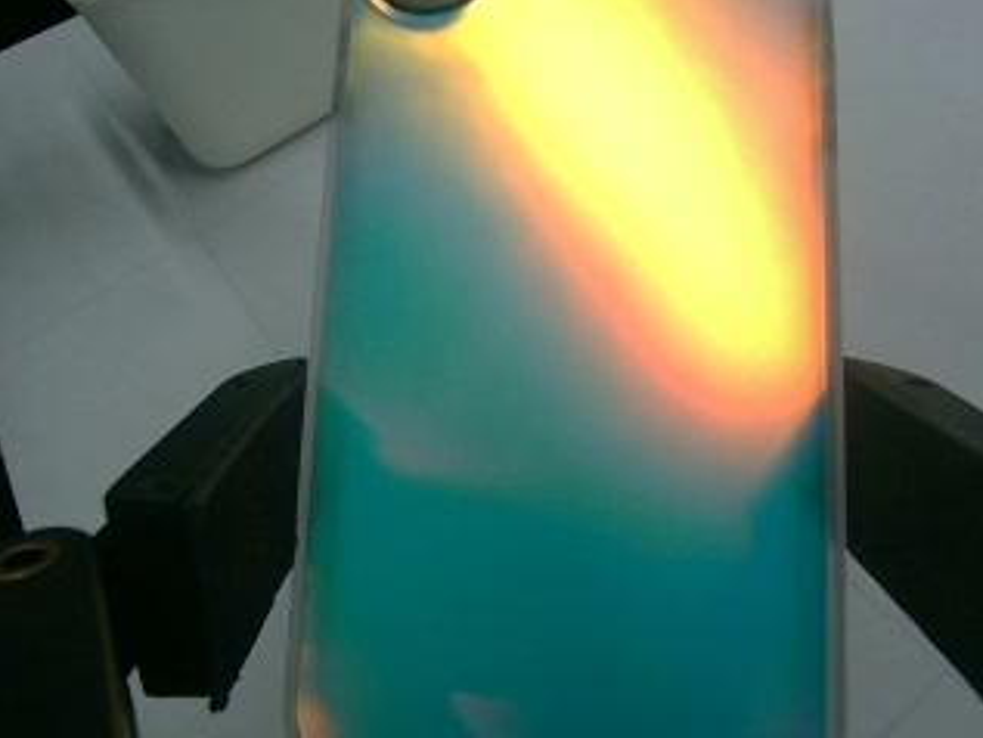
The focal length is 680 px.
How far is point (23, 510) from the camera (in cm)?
24.5
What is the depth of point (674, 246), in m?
0.085
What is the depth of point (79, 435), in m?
0.258
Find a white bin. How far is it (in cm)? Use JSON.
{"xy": [227, 54], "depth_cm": 27.6}
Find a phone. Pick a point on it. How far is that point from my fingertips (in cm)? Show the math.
Where the fingertips would meet: pixel (557, 404), depth ~ 11.2 cm
Phone: pixel (572, 581), depth ~ 8.1 cm
Forward = object depth - fingertip depth = 8.1 - 11.2 = -3.1 cm
Right of the fingertips ~ -0.1 cm
Down from the fingertips ~ 1.9 cm
Total distance = sqrt(forward**2 + right**2 + down**2) = sqrt((-3.1)**2 + (-0.1)**2 + 1.9**2) = 3.6 cm
